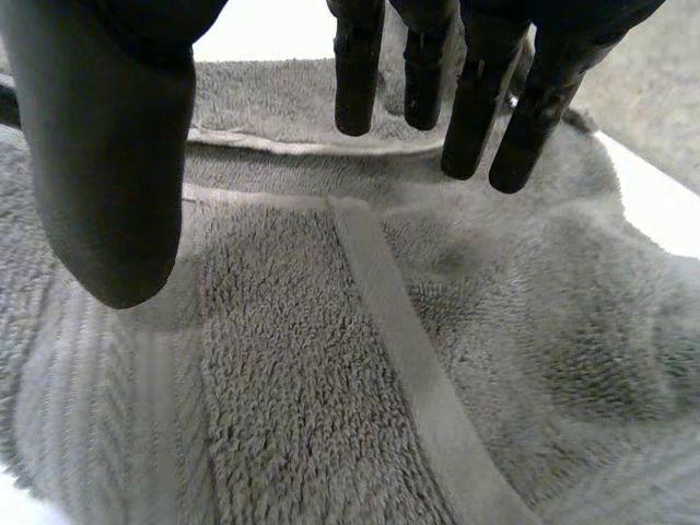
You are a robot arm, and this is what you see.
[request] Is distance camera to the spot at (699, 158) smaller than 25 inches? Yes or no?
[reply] yes
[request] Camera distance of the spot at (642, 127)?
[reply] ~19.6 inches
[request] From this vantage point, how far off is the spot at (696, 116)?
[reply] ~18.3 inches
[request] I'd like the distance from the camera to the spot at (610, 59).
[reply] ~19.7 inches
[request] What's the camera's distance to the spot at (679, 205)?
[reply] ~17.7 inches
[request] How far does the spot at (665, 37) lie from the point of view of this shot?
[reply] ~18.2 inches
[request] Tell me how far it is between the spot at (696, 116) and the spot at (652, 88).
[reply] ~2.1 inches
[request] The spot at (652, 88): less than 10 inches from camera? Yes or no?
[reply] no
